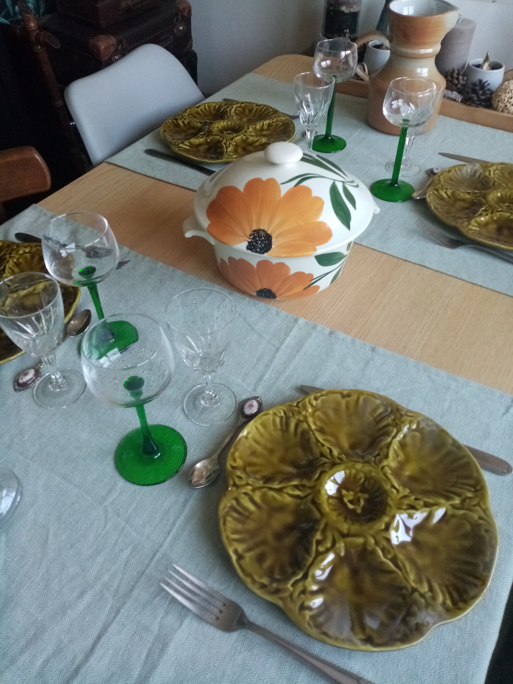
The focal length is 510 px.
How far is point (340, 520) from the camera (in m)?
0.46
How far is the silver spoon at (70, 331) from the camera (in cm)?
61.4
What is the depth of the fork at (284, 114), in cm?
107.2
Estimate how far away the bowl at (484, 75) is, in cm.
110.6
